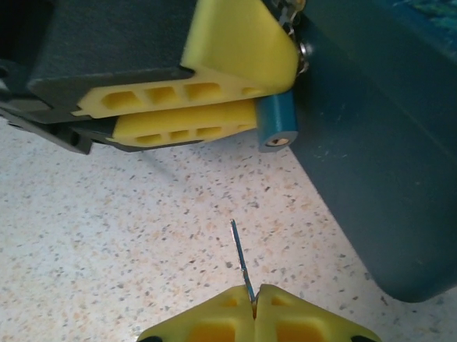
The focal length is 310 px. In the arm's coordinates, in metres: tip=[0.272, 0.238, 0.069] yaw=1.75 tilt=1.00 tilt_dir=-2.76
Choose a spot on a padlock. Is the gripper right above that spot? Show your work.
Padlock: at (275, 125)
Going straight down, the gripper lands at: (293, 323)
Offset right in the image ≈ 0.013 m (measured in the arm's xy plane; from this camera angle, the point appears left of the landing spot)
Offset up in the image ≈ 0.051 m
Image right, in the arm's axes = (cos(yaw), sin(yaw)) = (cos(1.75), sin(1.75)) = (-0.178, 0.984)
Image up, in the arm's axes = (-sin(yaw), cos(yaw)) = (-0.984, -0.178)
Move = offset right × image right + offset up × image up = 0.013 × (-0.178, 0.984) + 0.051 × (-0.984, -0.178) = (-0.052, 0.004) m
Target = tip + move = (0.272, 0.238) + (-0.052, 0.004) = (0.220, 0.242) m
Length of the move = √((-0.052)² + 0.004²) = 0.052 m
Lined up (within 0.02 m)? 0.052 ≥ 0.02, so no
